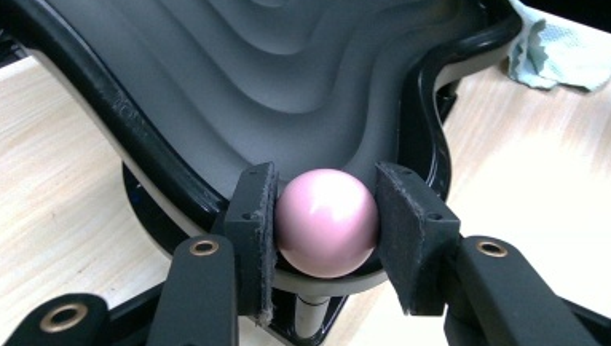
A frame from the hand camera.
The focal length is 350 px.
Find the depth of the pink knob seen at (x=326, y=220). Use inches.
approximately 3.5 in
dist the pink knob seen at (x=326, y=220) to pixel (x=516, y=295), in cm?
approximately 4.3 cm
